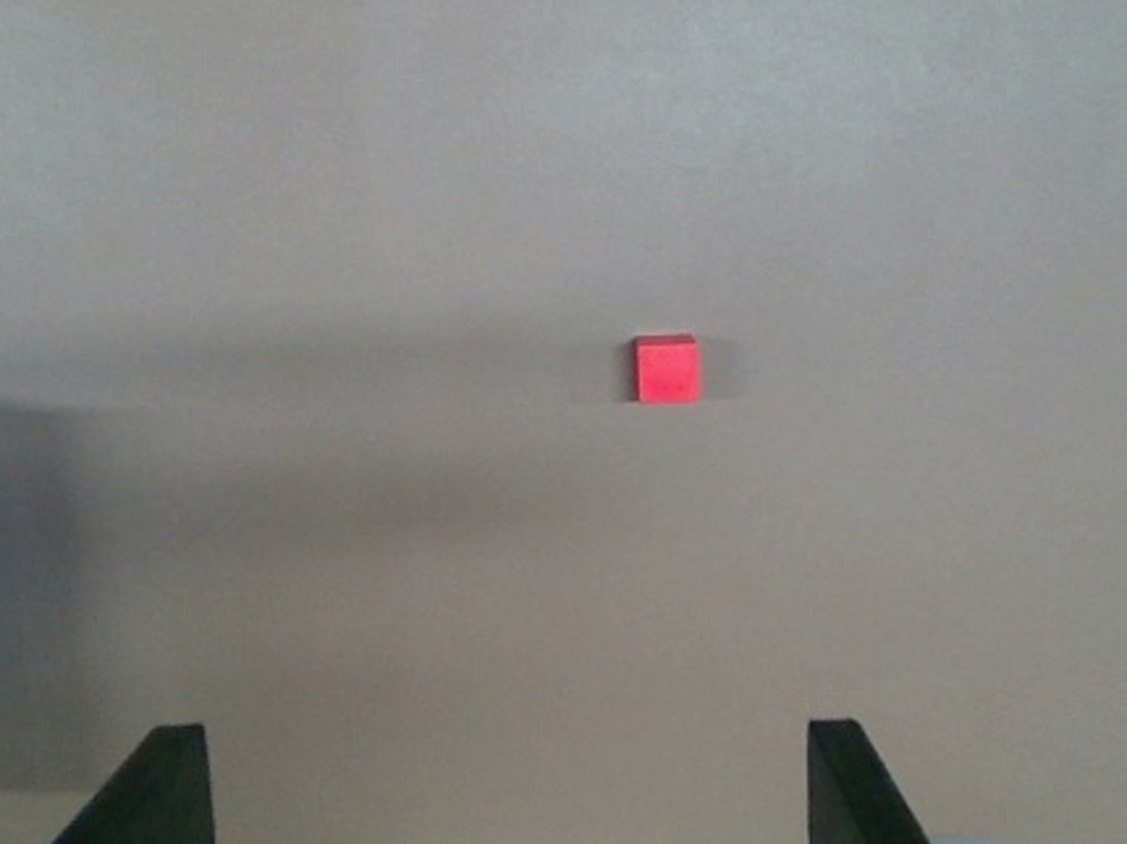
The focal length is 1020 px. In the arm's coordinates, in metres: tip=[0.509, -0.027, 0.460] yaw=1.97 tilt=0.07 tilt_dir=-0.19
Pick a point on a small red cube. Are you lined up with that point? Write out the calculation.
Small red cube: at (667, 357)
Spot straight below the gripper: (581, 334)
Offset right in the image ≈ 0.050 m
Offset up in the image ≈ -0.009 m
Image right, in the arm's axes = (cos(yaw), sin(yaw)) = (cos(1.97), sin(1.97)) = (-0.389, 0.921)
Image up, in the arm's axes = (-sin(yaw), cos(yaw)) = (-0.921, -0.389)
Move = offset right × image right + offset up × image up = 0.050 × (-0.389, 0.921) + (-0.009) × (-0.921, -0.389) = (-0.011, 0.050) m
Target = tip + move = (0.509, -0.027) + (-0.011, 0.050) = (0.498, 0.023) m
Length of the move = √((-0.011)² + 0.050²) = 0.051 m
Lined up (within 0.02 m)? 0.051 ≥ 0.02, so no
